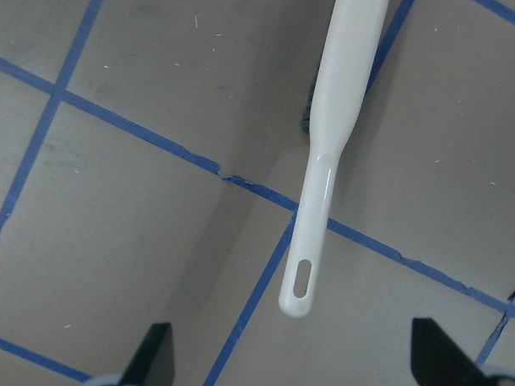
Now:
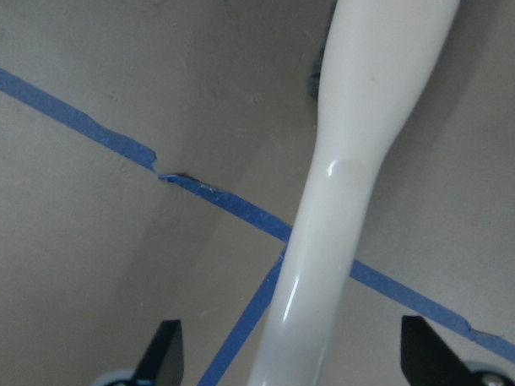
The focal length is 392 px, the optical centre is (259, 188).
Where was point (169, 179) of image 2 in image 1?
[227, 179]
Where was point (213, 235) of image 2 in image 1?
[252, 210]
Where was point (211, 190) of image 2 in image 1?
[251, 184]
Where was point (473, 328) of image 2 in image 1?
[403, 256]
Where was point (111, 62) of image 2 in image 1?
[197, 118]
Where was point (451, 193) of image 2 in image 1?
[380, 178]
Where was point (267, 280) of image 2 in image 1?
[284, 235]
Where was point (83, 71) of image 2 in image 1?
[181, 123]
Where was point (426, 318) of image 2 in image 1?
[376, 252]
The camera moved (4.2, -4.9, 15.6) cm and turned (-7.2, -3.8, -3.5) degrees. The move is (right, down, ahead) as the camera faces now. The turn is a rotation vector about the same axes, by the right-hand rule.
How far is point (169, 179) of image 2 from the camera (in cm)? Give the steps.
Match in image 1: (227, 179)
Lens distortion: small
With the camera's turn undone = (227, 179) rotated by (7.2, 3.8, 3.5) degrees = (255, 128)
Disparity in x = 255 − 169 = 86 px
Pixels from centre = 255 − 259 = -4 px
Depth = (focal length × move right − pixels from centre × move ahead) ÷ disparity = (392 × 4.2 − (-4) × 15.6) ÷ 86 = (1646.4 − (-62.4)) ÷ 86 = 1708.8 ÷ 86 = 19.9 cm
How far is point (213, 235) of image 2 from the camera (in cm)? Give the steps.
Match in image 1: (252, 210)
Lens distortion: small
With the camera's turn undone = (252, 210) rotated by (7.2, 3.8, 3.5) degrees = (278, 161)
Disparity in y = 161 − 235 = -74 px
Pixels from centre = 161 − 188 = -27 px
Depth = (focal length × move down − pixels from centre × move ahead) ÷ disparity = (392 × (-4.9) − (-27) × 15.6) ÷ (-74) = (-1920.8 − (-421.2)) ÷ (-74) = -1499.6 ÷ (-74) = 20.3 cm
